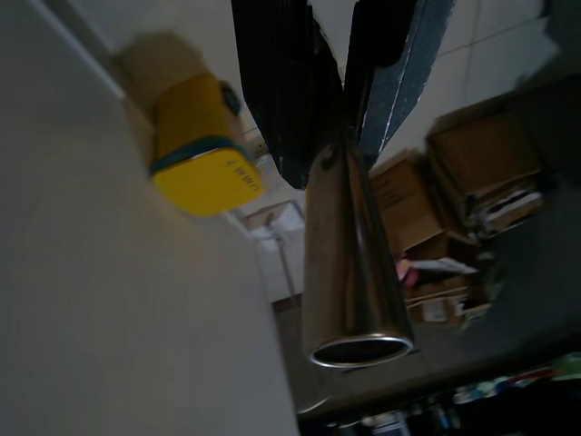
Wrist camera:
Find the depth of the spot at pixel (210, 106). Report lengths in inches. Reply in plain English.
About 33.3 inches from the camera.
How far apart are the spot at pixel (129, 14) and the spot at pixel (185, 33) in real space, point to point? Report lengths in inches. Reply in plain English.
About 4.8 inches, straight-line.
How far does the spot at pixel (210, 151) sit from the spot at pixel (115, 48)? Report lengths in inches. Reply in plain English.
Somewhere around 13.5 inches.
For this image, determine the depth of the spot at pixel (210, 151). Report lengths in inches. Reply in plain English.
Looks like 30.4 inches.
Tell me the distance from the viewpoint to the spot at pixel (121, 118). Report lengths in inches. Reply in plain English.
31.2 inches or so.
Work out how far the spot at pixel (185, 33) is from the camera's viewpoint. Report lengths in inches. Reply in plain English.
Close to 32.8 inches.
